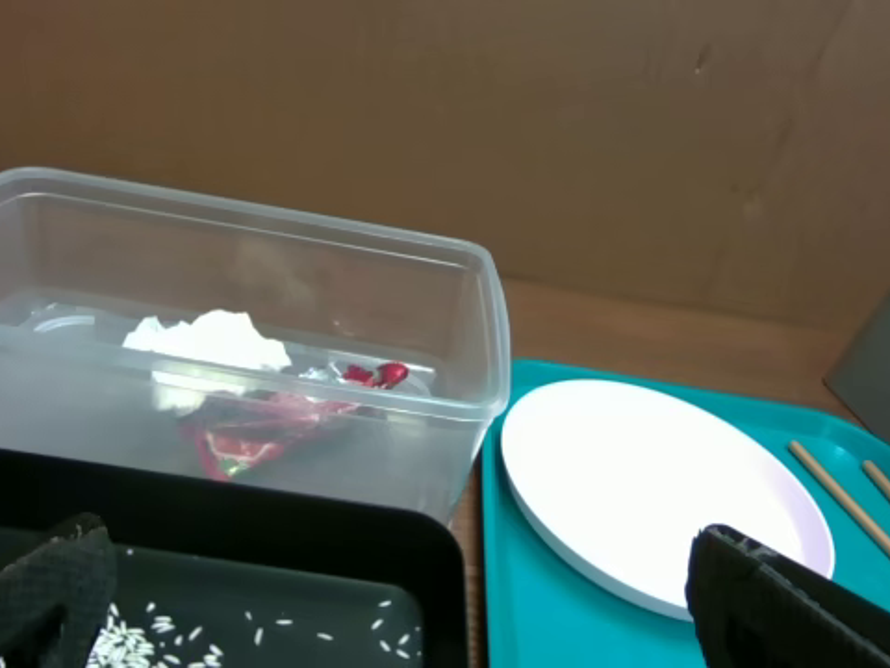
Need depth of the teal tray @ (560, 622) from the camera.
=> Depth: 28 centimetres.
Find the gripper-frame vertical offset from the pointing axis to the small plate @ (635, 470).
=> The up/down offset of the small plate @ (635, 470) from the tool axis, in the gripper's frame, is 17 centimetres down.
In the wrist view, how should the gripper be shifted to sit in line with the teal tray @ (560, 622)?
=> Approximately 7 centimetres to the right and 17 centimetres down.
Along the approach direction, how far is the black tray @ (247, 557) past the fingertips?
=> Around 13 centimetres to go.
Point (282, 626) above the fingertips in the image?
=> Nope.
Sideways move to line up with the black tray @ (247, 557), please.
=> Roughly 7 centimetres to the left for the black tray @ (247, 557).
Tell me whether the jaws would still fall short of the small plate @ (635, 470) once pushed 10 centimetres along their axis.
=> Yep
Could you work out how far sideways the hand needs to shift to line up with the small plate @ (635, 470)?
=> 14 centimetres to the right or so.
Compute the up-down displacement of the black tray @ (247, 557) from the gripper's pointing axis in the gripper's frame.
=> Nudge it 14 centimetres down.
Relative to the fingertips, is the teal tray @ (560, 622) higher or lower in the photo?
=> In the photo, the teal tray @ (560, 622) appears lower than the fingertips.
